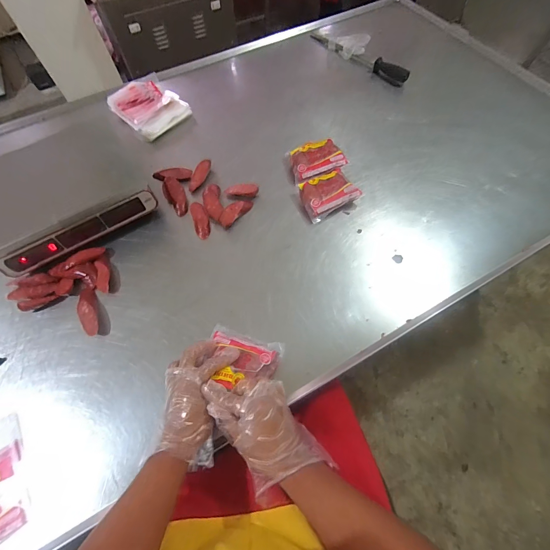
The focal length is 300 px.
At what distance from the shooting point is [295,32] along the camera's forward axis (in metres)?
1.104

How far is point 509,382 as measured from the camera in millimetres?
1303

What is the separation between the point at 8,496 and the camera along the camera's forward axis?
0.494 m

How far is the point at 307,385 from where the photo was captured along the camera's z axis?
54.9cm

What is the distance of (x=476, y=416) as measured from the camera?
4.123 ft

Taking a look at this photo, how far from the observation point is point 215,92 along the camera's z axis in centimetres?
97.1

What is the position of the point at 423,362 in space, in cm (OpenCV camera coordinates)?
(65.2, 38.3, 130.9)

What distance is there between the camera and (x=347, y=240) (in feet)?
2.270

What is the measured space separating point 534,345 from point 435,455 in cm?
74.3

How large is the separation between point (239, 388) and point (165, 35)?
1.811m

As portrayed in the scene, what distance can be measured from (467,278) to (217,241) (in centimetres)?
56.2

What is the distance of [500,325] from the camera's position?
4.721 ft

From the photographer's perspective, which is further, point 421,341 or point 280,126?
point 421,341

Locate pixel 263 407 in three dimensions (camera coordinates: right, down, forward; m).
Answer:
(-0.017, 0.197, 0.442)

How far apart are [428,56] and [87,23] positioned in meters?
1.556

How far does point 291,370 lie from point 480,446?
1.161m

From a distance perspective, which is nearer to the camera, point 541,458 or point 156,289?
point 156,289

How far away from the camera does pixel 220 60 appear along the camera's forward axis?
1057 millimetres

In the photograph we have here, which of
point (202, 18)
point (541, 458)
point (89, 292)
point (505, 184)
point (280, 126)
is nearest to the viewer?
point (89, 292)

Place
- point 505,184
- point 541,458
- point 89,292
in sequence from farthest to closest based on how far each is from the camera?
point 541,458
point 505,184
point 89,292

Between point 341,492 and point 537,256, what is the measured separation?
5.991 feet

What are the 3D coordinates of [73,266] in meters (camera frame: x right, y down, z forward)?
(-0.449, -0.019, 0.664)

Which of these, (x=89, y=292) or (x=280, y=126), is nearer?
(x=89, y=292)
